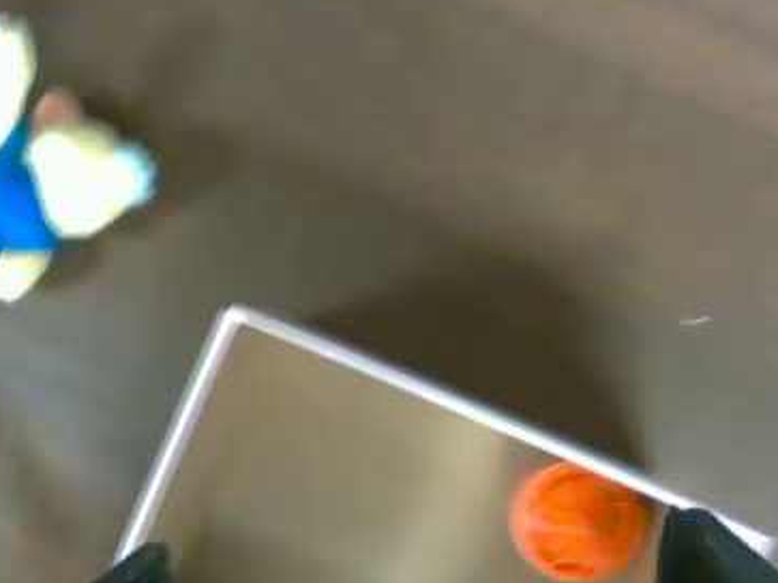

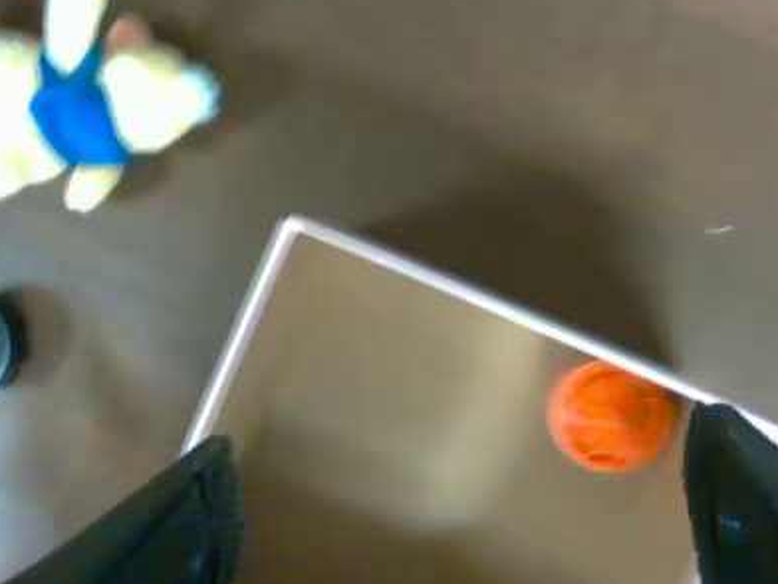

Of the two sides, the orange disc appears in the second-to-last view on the right.
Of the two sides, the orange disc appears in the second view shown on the right.
